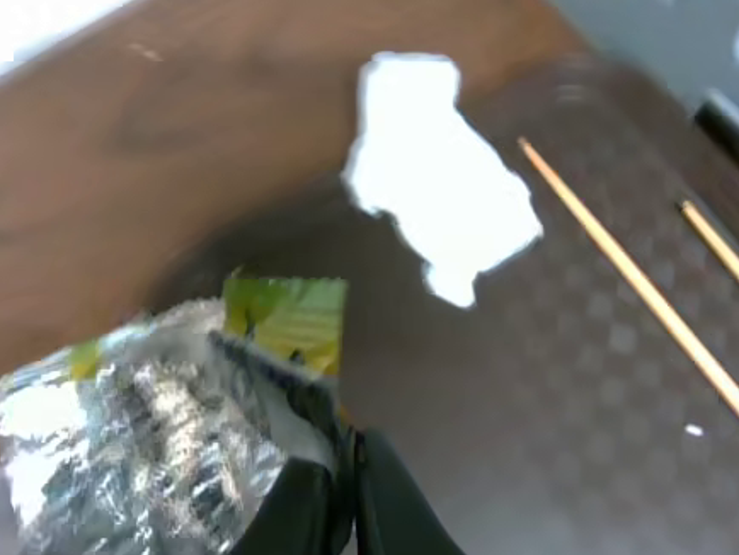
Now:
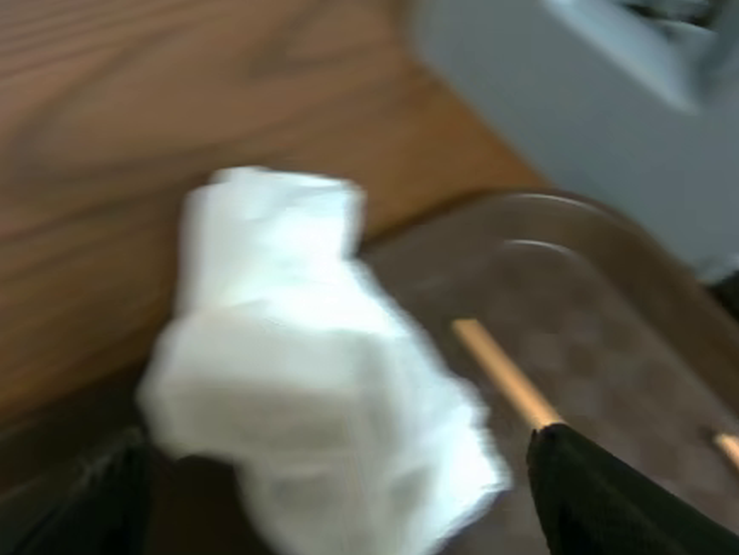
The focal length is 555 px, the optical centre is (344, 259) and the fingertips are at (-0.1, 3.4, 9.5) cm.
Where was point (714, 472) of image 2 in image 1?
[678, 228]
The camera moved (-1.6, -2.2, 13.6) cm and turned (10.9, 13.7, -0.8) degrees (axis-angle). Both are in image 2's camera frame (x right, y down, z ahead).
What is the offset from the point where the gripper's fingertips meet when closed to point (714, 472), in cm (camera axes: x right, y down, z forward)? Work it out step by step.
Match in image 1: (678, 228)
Lens distortion: small
Corrected for the turn = (678, 228) rotated by (-10.9, -13.7, 0.8) degrees = (519, 336)
Parallax in x = 519 - 714 = -195 px
Pixels from centre = 519 - 344 = 175 px
Depth = (focal length * move right - pixels from centre * move ahead) / parallax = (555 * (-1.6) - 175 * 13.6) / (-195) = (-888 - 2380) / (-195) = -3268 / (-195) = 16.8 cm
Right of the camera = (x - centre x) * depth / focal length = (714 - 344) * 16.8 / 555 = 11.2 cm
Down from the camera = (y - centre y) * depth / focal length = (472 - 259) * 16.8 / 555 = 6.4 cm
Offset = (right, down, depth) - fingertips = (11.2, 6.4, 16.8) - (-0.1, 3.4, 9.5) = (11.3, 3.0, 7.3) cm
Between the fingers? no
